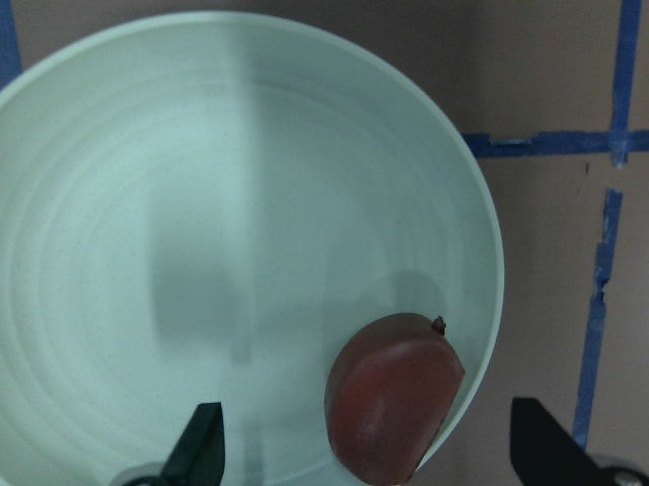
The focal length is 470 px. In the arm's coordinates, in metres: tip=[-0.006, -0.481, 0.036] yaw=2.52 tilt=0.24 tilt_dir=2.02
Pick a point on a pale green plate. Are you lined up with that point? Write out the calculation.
Pale green plate: pixel (230, 189)
Spot straight below the gripper: (354, 393)
Gap right in the picture ≈ -0.039 m
Gap up in the picture ≈ 0.074 m
Picture right, in the arm's axes = (cos(yaw), sin(yaw)) = (cos(2.52), sin(2.52)) = (-0.813, 0.582)
Picture up, in the arm's axes = (-sin(yaw), cos(yaw)) = (-0.582, -0.813)
Move = gap right × picture right + gap up × picture up = -0.039 × (-0.813, 0.582) + 0.074 × (-0.582, -0.813) = (-0.011, -0.083) m
Target = tip + move = (-0.006, -0.481) + (-0.011, -0.083) = (-0.017, -0.564) m
Distance to move = √((-0.011)² + (-0.083)²) = 0.084 m
Lined up (within 0.02 m)? 0.084 ≥ 0.02, so no
